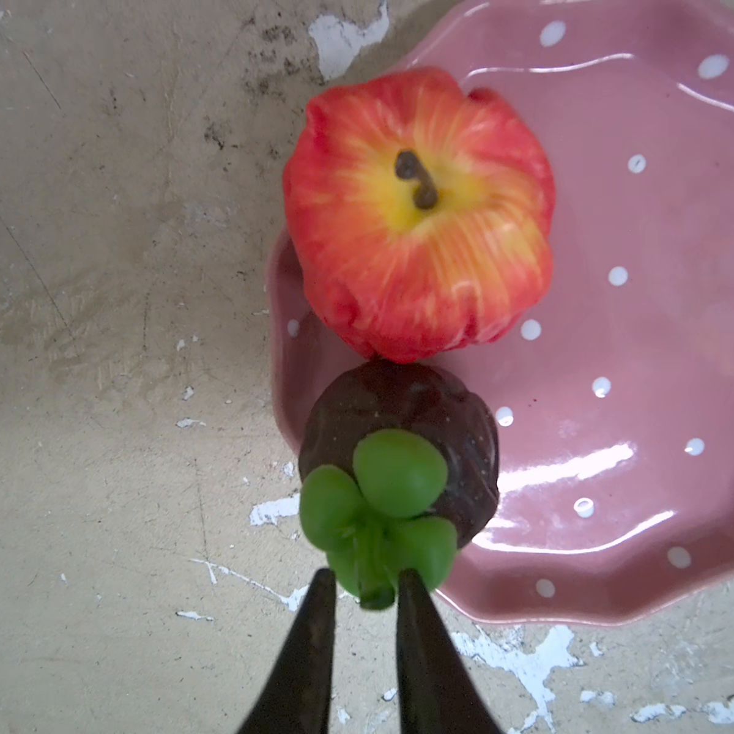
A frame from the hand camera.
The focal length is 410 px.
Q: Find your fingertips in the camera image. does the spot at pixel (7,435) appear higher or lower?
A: Higher.
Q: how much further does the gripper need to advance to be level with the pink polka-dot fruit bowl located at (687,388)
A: Around 6.3 centimeters.
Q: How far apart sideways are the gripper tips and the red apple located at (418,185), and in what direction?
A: Right 1.1 centimeters.
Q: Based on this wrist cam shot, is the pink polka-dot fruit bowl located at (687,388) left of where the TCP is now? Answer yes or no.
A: No.
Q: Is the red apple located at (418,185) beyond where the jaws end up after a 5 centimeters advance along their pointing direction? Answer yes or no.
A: No.
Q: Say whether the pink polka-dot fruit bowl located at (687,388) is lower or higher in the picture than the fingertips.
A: Higher.
